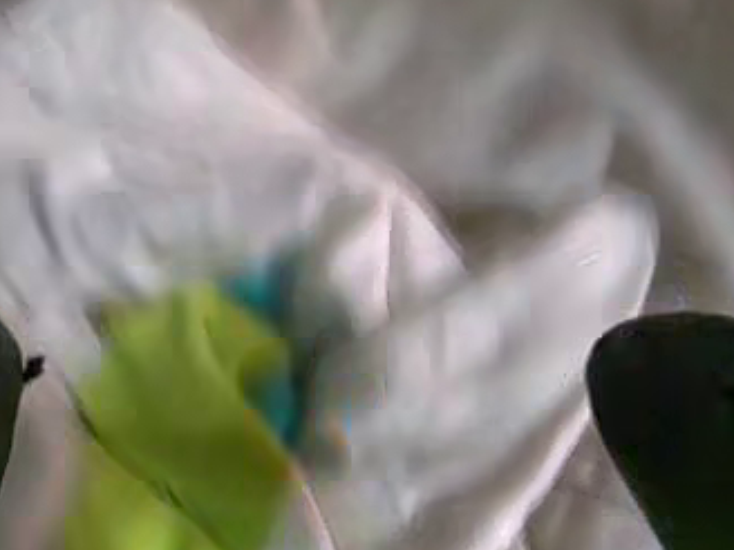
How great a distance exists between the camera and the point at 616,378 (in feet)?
0.325

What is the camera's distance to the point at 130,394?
0.173 meters

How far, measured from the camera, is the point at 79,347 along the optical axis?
17.4 centimetres

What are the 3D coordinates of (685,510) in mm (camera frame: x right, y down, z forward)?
(29, 22, 87)

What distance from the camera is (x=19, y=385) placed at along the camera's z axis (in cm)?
9.6

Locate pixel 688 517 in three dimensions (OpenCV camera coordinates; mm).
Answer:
(29, 22, 87)

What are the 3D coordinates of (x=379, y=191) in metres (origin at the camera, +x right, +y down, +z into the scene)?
(0.002, -0.017, 0.190)

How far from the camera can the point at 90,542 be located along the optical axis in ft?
0.494

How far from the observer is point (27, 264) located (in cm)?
17.1

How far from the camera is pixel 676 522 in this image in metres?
0.088

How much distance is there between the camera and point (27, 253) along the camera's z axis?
0.171 meters

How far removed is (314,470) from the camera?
16.3cm
